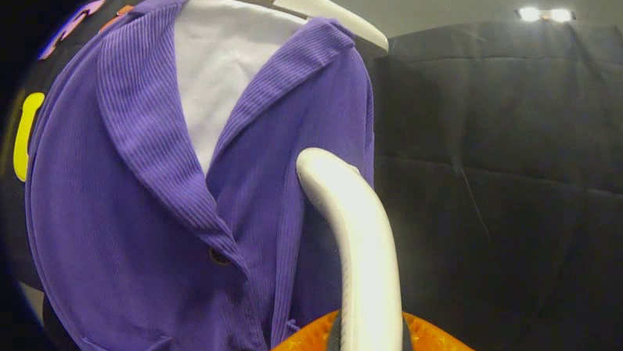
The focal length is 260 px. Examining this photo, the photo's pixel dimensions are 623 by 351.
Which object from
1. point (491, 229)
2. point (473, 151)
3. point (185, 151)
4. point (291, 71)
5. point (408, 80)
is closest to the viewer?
point (185, 151)

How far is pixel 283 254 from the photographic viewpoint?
0.587 feet

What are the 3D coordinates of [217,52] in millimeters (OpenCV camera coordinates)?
(-81, -113, 176)

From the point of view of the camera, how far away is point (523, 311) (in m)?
0.329

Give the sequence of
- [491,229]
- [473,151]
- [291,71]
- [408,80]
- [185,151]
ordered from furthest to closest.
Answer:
[408,80], [473,151], [491,229], [291,71], [185,151]

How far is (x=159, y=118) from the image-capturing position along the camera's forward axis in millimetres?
140

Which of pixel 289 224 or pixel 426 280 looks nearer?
pixel 289 224

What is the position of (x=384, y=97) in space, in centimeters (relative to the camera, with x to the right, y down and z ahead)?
(24.6, -32.6, 85.6)

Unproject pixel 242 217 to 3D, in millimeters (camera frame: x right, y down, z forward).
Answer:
(-49, 31, 170)

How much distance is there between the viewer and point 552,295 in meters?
0.287

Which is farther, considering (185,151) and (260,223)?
(260,223)

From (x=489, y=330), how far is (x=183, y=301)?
0.617 m

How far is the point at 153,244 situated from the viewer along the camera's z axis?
0.139 metres

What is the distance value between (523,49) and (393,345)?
78.2 cm

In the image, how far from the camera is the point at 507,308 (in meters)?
0.360

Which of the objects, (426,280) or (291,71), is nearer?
(291,71)

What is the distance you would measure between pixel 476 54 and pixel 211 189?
0.786 metres

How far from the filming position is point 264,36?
0.622ft

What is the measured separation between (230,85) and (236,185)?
0.088 metres

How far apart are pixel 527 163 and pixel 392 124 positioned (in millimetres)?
455

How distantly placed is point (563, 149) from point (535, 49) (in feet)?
1.113

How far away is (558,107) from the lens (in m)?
0.348

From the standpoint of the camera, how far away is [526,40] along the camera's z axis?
1.370 ft
